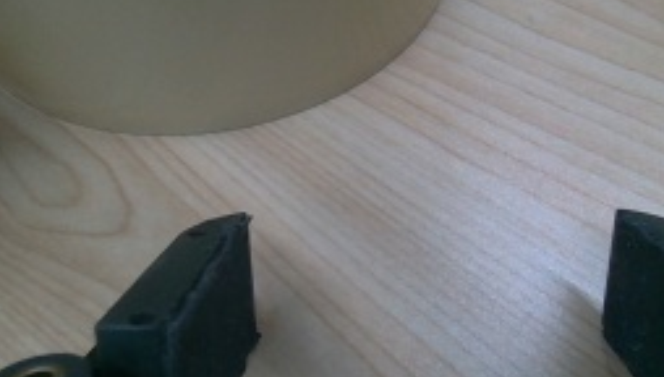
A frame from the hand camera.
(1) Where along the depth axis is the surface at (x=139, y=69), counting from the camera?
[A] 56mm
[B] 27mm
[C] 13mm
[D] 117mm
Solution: [D] 117mm
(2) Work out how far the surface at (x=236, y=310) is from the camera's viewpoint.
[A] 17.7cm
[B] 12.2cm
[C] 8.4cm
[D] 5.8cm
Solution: [C] 8.4cm
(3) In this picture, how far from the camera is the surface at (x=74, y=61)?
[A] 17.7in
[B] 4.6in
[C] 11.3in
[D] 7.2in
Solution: [B] 4.6in
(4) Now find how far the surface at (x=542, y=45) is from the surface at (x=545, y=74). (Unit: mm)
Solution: 10mm
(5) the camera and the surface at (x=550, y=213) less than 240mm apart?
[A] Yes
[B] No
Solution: [A] Yes
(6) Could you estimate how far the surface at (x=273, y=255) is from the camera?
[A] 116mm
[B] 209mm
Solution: [A] 116mm
